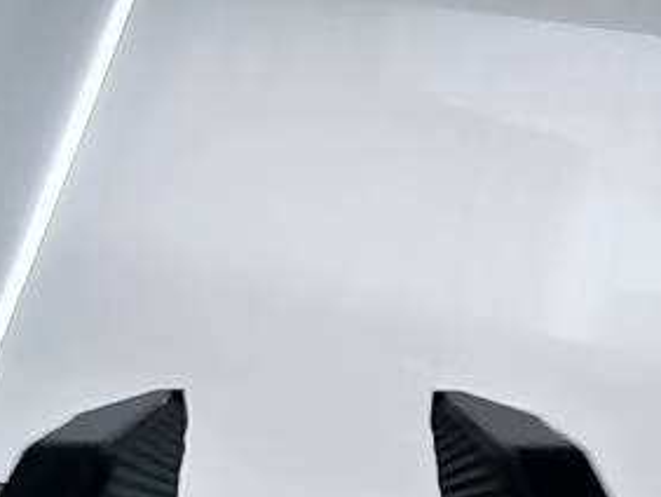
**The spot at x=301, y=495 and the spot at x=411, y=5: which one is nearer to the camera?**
The spot at x=301, y=495.

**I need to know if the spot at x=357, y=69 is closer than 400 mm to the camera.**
No.

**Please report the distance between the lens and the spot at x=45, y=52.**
Approx. 940 mm.

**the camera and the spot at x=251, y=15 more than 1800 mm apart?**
No.

